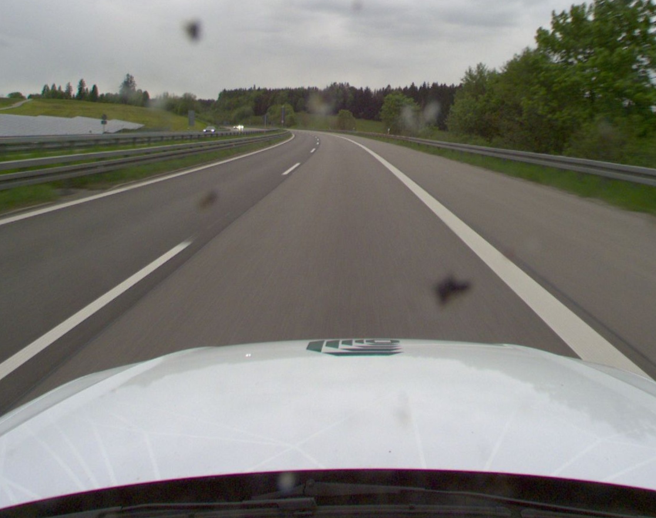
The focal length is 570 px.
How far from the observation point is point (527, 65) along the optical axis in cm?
3296

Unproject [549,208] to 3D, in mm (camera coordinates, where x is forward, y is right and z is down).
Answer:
(10375, 4052, -910)

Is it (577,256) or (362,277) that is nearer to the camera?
(362,277)

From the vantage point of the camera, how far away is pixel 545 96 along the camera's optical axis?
104 ft

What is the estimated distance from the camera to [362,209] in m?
10.8

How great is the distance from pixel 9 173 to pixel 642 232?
11.7 m

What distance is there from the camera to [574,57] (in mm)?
29916

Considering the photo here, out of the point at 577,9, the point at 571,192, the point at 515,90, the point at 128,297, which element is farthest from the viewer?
the point at 515,90

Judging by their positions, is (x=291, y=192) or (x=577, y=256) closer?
(x=577, y=256)

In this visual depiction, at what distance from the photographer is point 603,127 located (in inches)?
990

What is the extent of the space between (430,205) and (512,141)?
1273 inches

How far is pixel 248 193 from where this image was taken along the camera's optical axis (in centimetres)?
1382

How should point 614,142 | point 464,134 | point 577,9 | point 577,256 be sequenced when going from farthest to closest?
point 464,134 > point 577,9 > point 614,142 > point 577,256

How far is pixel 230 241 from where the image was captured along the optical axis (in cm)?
797

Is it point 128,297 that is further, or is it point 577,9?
point 577,9

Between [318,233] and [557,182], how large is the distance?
836cm

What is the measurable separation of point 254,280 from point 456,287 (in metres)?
2.01

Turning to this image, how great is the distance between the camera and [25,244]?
8128 millimetres

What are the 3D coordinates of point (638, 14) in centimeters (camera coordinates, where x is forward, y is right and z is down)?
(2656, 1582, -1203)

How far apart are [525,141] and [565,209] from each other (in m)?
24.9

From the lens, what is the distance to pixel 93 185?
51.2 feet

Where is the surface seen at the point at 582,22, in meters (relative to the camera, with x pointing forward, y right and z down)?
(30.51, 14.79, -13.31)

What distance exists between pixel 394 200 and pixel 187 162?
13.5 m
